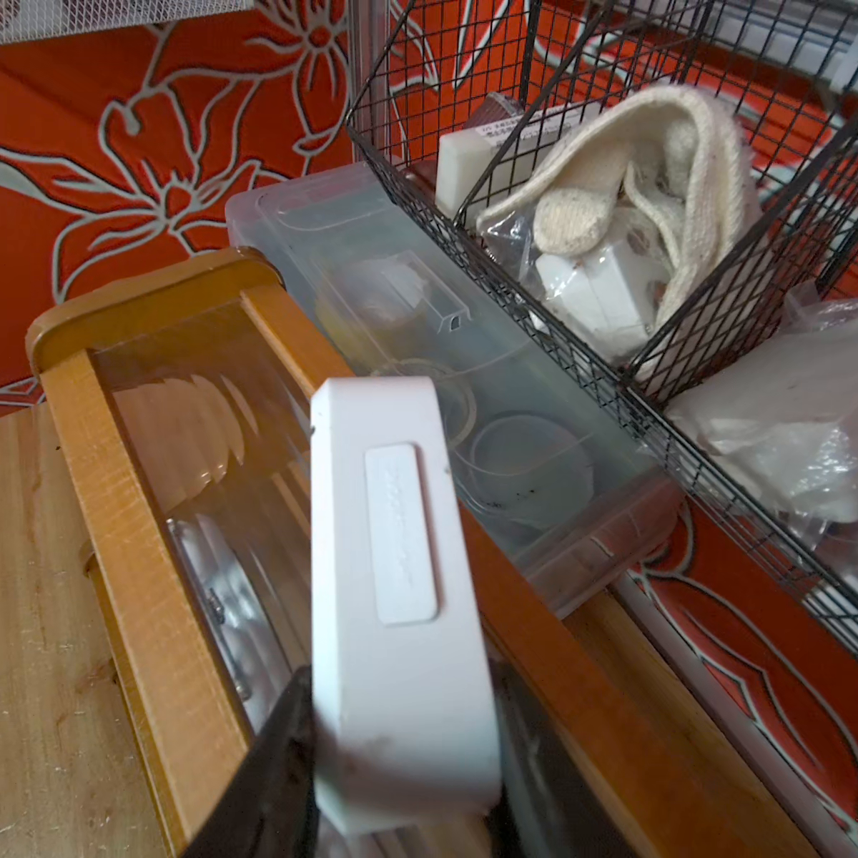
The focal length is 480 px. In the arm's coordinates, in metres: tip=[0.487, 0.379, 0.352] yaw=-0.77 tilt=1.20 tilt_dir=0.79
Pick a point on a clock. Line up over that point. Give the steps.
Clock: at (395, 566)
Where the gripper would land: (407, 692)
Offset right in the image ≈ -0.003 m
Offset up in the image ≈ 0.016 m
Image right, in the arm's axes = (cos(yaw), sin(yaw)) = (cos(-0.77), sin(-0.77)) = (0.718, -0.696)
Image up, in the arm's axes = (-sin(yaw), cos(yaw)) = (0.696, 0.718)
Move = offset right × image right + offset up × image up = -0.003 × (0.718, -0.696) + 0.016 × (0.696, 0.718) = (0.009, 0.014) m
Goal = tip + move = (0.487, 0.379) + (0.009, 0.014) = (0.496, 0.393) m
Length of the move = √(0.009² + 0.014²) = 0.017 m
Lined up to begin with (within 0.02 m)? 0.017 < 0.02, so yes
